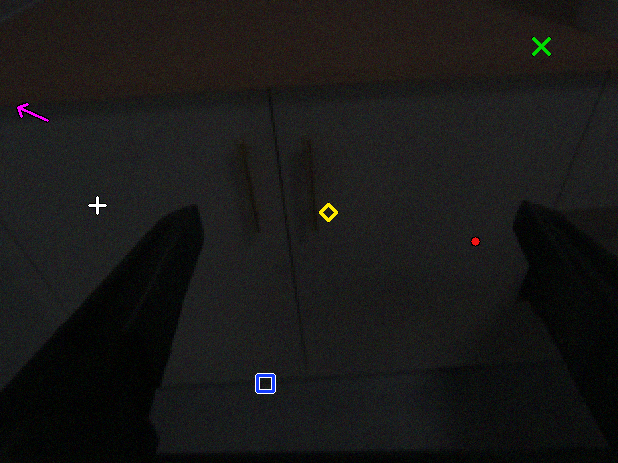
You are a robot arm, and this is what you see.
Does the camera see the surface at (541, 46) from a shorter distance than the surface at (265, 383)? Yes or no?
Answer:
Yes.
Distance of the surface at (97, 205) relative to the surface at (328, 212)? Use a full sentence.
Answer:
The straight-line distance between the surface at (328, 212) and the surface at (97, 205) is 30.8cm.
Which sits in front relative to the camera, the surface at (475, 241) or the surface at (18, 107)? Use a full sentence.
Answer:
Of the surface at (475, 241) and the surface at (18, 107), the camera is closer to the surface at (18, 107).
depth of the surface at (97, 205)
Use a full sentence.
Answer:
The distance from the camera to the surface at (97, 205) is 56.5cm.
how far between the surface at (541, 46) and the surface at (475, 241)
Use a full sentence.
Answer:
Measured point to point, the surface at (541, 46) and the surface at (475, 241) are 28.4cm apart.
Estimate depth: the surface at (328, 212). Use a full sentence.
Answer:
In camera coordinates, the surface at (328, 212) has a depth of 59.2cm.
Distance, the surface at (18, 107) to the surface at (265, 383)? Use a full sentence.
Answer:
Measured in 3D, the distance from the surface at (18, 107) to the surface at (265, 383) is 76.9cm.
